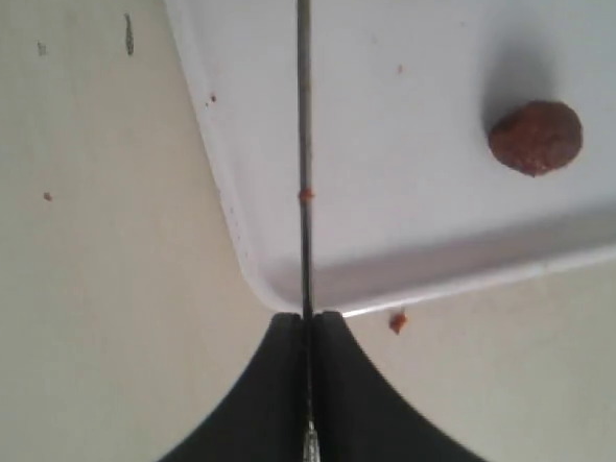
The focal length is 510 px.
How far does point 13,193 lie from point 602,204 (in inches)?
9.07

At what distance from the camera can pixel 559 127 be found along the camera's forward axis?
17.5 centimetres

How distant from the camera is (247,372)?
0.091 metres

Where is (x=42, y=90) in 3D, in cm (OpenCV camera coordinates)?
(-9.8, -5.2, 18.8)

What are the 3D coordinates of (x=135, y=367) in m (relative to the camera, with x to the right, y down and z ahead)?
(-0.073, 0.058, 0.221)

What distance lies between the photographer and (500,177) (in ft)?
0.661

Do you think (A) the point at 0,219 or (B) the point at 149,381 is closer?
(A) the point at 0,219

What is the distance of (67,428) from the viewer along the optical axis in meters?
0.228

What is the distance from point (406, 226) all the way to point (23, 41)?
15.9 centimetres

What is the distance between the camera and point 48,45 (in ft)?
0.601

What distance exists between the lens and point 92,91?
188mm

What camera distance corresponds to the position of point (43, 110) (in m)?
0.190

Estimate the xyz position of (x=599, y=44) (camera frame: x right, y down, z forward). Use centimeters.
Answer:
(10.6, -6.8, 18.8)

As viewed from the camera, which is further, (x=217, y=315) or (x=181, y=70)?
(x=217, y=315)

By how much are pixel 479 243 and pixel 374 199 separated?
47 millimetres

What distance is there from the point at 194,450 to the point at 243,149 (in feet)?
0.457

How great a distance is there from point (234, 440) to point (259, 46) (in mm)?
148

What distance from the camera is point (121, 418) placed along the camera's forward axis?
0.228m

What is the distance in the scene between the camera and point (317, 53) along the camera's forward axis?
0.185m

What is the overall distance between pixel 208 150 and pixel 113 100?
40mm
